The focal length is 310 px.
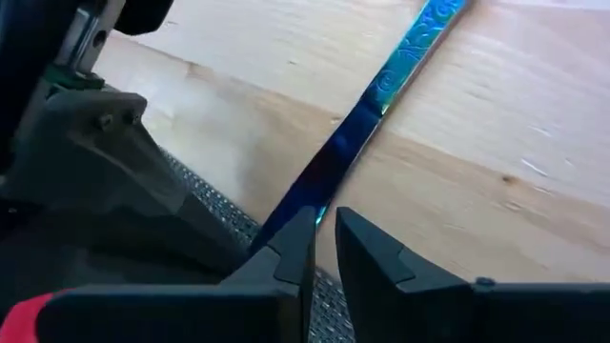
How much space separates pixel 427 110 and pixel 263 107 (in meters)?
0.076

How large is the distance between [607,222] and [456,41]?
6.5 cm

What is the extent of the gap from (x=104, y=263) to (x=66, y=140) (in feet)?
0.127

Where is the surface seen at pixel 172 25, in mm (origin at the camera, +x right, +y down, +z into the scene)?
(-84, -95, 199)

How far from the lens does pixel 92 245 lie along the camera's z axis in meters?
0.091

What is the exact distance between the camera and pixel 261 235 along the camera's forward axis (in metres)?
0.133

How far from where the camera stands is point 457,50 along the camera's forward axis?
9.9cm

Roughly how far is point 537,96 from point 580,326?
0.075m

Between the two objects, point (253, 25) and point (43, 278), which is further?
point (253, 25)

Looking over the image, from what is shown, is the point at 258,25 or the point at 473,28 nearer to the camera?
the point at 473,28

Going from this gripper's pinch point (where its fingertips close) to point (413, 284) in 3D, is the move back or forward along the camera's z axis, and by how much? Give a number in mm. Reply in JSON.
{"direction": "back", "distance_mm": 52}

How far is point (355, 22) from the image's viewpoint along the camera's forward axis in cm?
12.3

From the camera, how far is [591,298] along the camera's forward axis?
0.111 ft

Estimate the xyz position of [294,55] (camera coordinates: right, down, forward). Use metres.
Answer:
(-0.004, -0.053, 0.140)

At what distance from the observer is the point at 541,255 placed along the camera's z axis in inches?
3.33

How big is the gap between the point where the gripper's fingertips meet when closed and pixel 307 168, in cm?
2.6

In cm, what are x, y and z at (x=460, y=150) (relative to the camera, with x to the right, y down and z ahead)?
(5.0, -0.7, 9.7)

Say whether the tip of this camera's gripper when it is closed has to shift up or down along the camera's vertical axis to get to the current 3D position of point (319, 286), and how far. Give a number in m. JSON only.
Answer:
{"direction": "down", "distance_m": 0.025}

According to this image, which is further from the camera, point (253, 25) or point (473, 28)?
point (253, 25)

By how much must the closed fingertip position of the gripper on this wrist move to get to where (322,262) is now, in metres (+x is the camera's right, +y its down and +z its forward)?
(-0.003, 0.016, 0.010)

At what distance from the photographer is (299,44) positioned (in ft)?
0.453

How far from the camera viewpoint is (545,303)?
0.034m

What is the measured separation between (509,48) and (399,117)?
3.7 cm

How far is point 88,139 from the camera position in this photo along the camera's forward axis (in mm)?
84

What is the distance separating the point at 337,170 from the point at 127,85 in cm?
18.8
